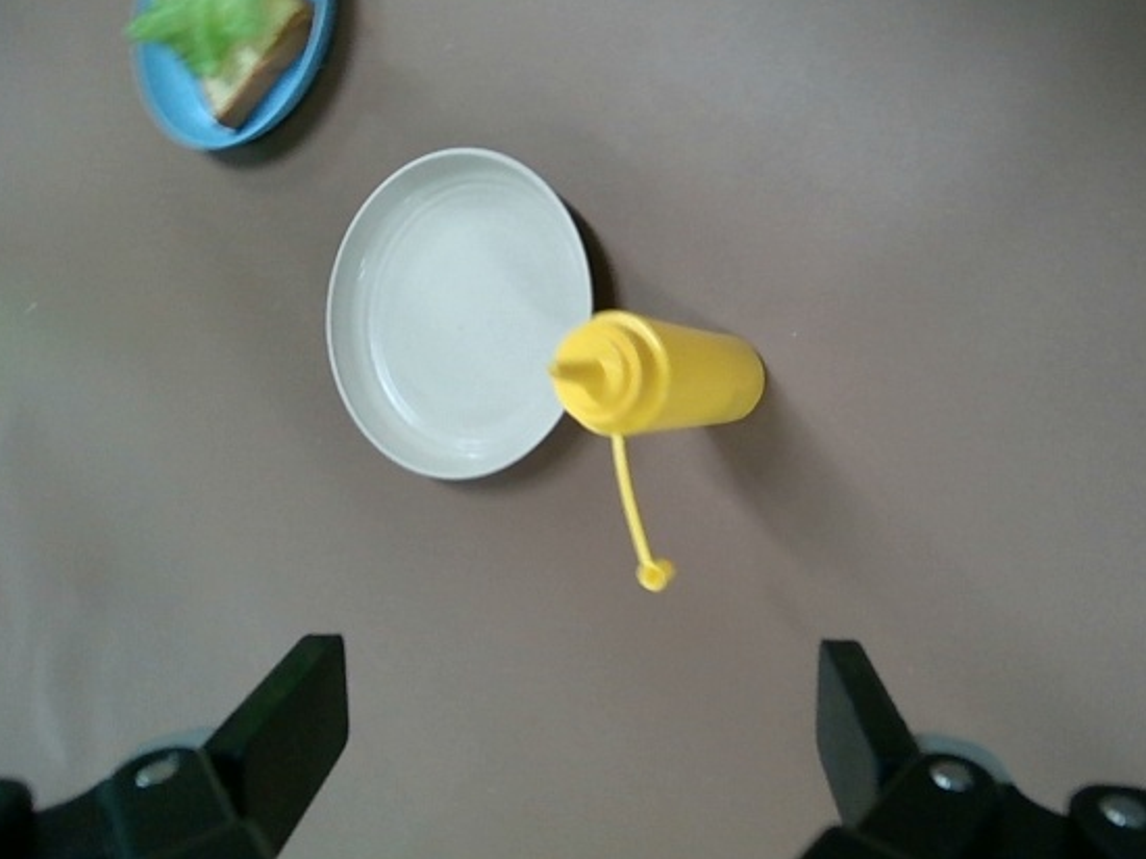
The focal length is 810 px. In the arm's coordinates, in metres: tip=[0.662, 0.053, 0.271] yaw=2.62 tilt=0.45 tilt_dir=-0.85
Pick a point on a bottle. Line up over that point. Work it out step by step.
Bottle: at (659, 374)
Going straight down, the gripper lands at: (838, 490)
Error right in the image: about -0.042 m
Error up in the image: about 0.059 m
Image right, in the arm's axes = (cos(yaw), sin(yaw)) = (cos(2.62), sin(2.62)) = (-0.867, 0.498)
Image up, in the arm's axes = (-sin(yaw), cos(yaw)) = (-0.498, -0.867)
Move = error right * image right + error up * image up = -0.042 * (-0.867, 0.498) + 0.059 * (-0.498, -0.867) = (0.007, -0.072) m
Target = tip + move = (0.662, 0.053) + (0.007, -0.072) = (0.669, -0.019) m
Length of the move = sqrt(0.007^2 + (-0.072)^2) = 0.072 m
Lined up already (within 0.02 m)? 0.072 >= 0.02, so no
